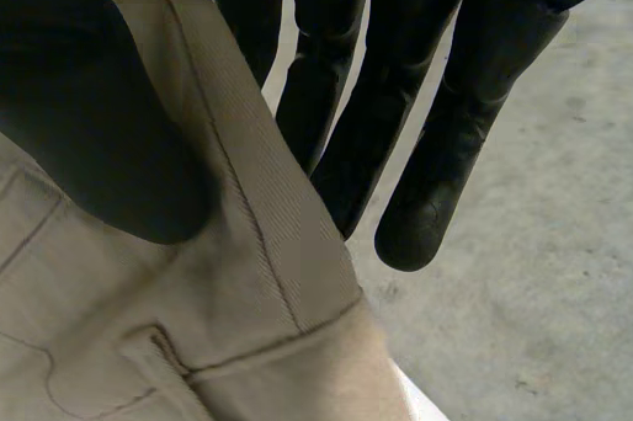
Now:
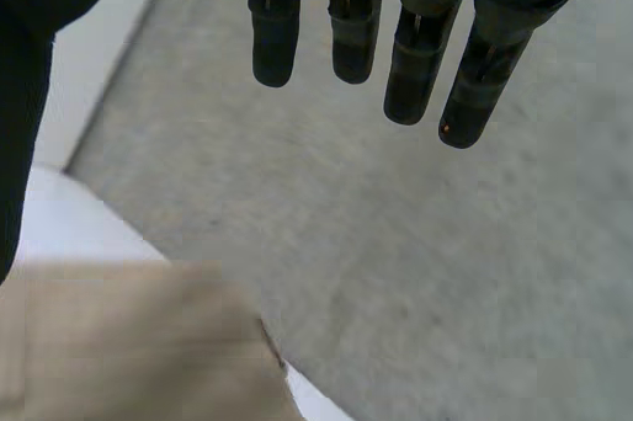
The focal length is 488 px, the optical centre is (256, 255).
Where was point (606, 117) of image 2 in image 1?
[579, 43]
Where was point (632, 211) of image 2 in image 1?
[578, 132]
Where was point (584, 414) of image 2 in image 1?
[500, 294]
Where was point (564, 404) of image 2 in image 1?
[487, 286]
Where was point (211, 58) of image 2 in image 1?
out of view
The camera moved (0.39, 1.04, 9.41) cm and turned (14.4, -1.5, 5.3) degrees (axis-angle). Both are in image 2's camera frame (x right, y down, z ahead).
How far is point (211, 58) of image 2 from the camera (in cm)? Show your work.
Same point in image 1: out of view, so can't triangulate
Depth ≈ 79.7 cm
